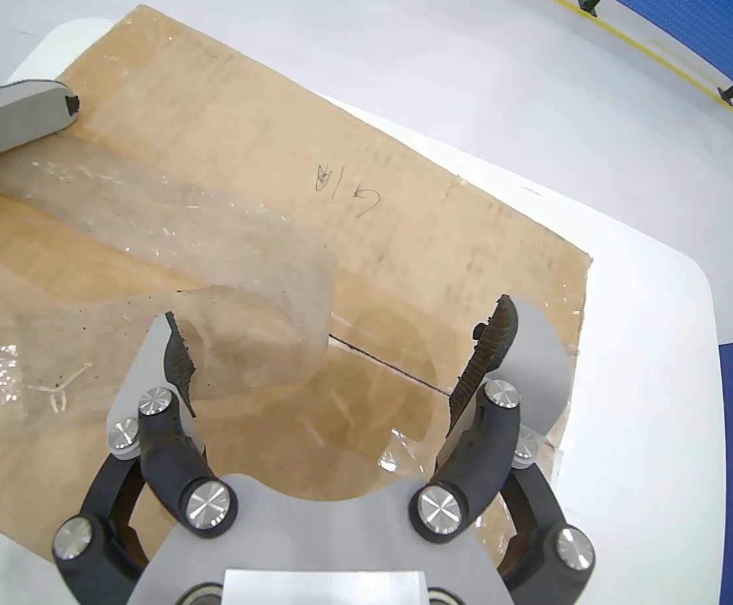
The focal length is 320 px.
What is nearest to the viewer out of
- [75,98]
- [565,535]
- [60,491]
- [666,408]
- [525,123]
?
[565,535]

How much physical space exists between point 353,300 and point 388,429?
0.201 feet

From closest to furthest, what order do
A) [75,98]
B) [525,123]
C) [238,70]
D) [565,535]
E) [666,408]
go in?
[565,535] < [75,98] < [238,70] < [666,408] < [525,123]

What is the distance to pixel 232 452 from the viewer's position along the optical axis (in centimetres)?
12.3

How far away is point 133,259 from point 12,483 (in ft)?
0.295

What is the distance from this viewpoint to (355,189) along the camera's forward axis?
0.547 ft

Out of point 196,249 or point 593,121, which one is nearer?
point 196,249

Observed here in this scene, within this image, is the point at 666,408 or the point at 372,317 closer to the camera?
the point at 372,317

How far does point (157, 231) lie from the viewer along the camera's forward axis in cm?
13.3

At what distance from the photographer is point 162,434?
0.231 feet

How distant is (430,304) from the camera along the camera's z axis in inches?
6.58

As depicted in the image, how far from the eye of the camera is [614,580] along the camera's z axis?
0.336 meters

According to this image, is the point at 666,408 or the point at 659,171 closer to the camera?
the point at 666,408

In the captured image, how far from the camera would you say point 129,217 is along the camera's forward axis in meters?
0.130

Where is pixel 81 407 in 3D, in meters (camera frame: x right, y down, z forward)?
(-0.105, 0.039, 0.106)

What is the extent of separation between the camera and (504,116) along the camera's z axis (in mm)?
1456

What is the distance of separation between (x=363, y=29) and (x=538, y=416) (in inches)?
70.53

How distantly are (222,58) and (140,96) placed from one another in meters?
0.049

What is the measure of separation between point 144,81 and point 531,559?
23.5 centimetres

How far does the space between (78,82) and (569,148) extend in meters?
1.890

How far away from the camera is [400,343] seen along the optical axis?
0.158 m

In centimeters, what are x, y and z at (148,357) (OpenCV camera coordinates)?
(-6.6, 1.7, 8.9)

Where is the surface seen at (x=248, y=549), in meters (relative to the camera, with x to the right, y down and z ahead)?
(-0.021, 0.043, 0.053)
